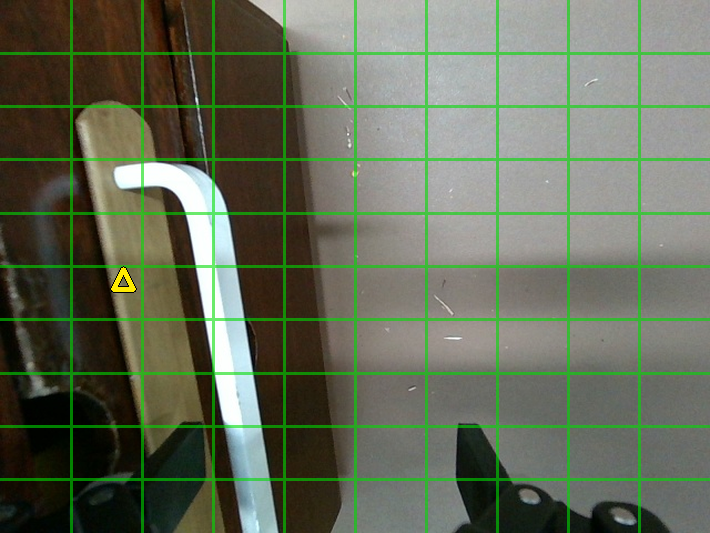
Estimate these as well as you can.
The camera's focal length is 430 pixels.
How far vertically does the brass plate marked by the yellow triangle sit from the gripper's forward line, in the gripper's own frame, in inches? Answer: up by 2.4 inches
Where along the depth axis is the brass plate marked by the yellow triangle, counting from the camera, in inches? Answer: about 5.5 inches
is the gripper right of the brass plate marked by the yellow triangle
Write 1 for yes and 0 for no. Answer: 1
